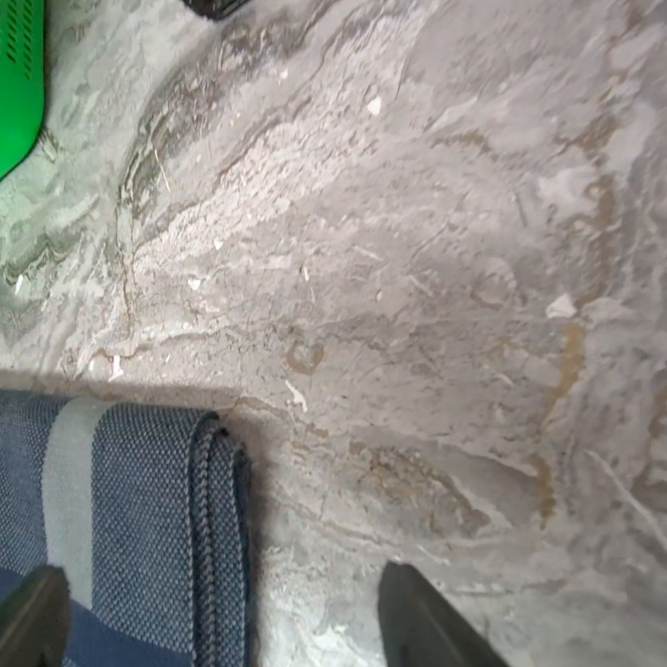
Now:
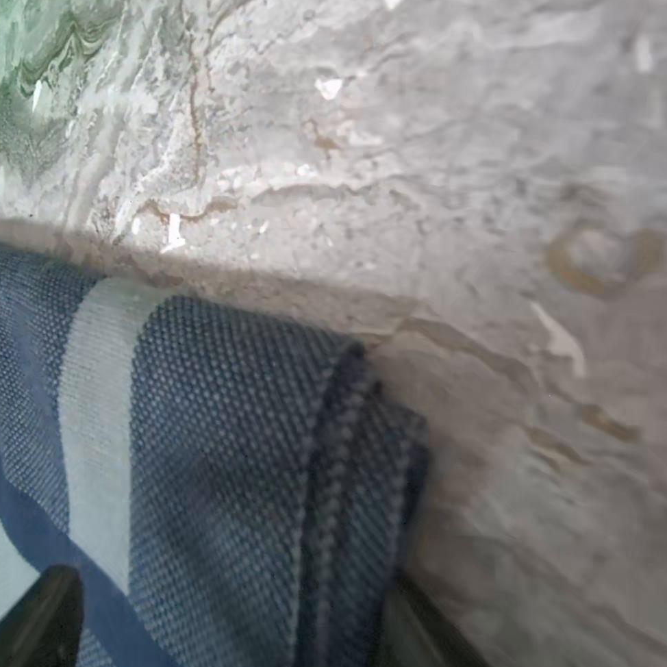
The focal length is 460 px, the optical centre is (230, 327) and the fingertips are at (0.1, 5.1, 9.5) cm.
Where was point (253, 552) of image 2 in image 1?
[166, 531]
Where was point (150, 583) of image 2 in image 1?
[107, 588]
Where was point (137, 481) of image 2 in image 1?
[97, 520]
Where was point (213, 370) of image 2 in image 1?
[139, 437]
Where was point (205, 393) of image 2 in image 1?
[135, 450]
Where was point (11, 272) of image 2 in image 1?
[4, 405]
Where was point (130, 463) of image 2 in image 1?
[92, 510]
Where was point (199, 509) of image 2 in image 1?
[136, 522]
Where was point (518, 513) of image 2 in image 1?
[293, 486]
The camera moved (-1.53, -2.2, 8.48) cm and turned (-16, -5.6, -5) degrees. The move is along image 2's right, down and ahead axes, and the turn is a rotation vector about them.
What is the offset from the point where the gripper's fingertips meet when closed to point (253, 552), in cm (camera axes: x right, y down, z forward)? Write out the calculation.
Match in image 1: (166, 531)
Lens distortion: small
With the camera's turn undone = (166, 531) rotated by (16, 5.6, 5) degrees = (204, 386)
Parallax in y = 386 - 552 = -166 px
Pixels from centre = 386 - 327 = 59 px
Depth = (focal length × move down - pixels from centre × move ahead) / parallax = (460 × (-2.2) - 59 × 8.48) / (-166) = (-1012 - 500.32) / (-166) = -1512.32 / (-166) = 9.1 cm
Right of the camera ≈ 0.5 cm
Down from the camera ≈ 4.1 cm
Offset = (right, down, depth) - fingertips = (0.5, 4.1, 9.1) - (0.1, 5.1, 9.5) = (0.4, -1.0, -0.4) cm
Is that point where the fingertips would close? maybe
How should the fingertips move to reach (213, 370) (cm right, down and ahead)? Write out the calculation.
Match in image 1: (139, 437)
Lens distortion: small, but non-square pixels can throw off triangulation
Depth by eye ≈ 9.4 cm
Right of the camera = (x - centre x) × depth / focal length = (213 - 230) × 9.4 / 460 = -0.3 cm
Down from the camera = (y - centre y) × depth / focal length = (370 - 327) × 9.4 / 460 = 0.9 cm
Offset = (right, down, depth) - fingertips = (-0.3, 0.9, 9.4) - (0.1, 5.1, 9.5) = (-0.4, -4.2, -0.1) cm
Is that point where the fingertips would close? no
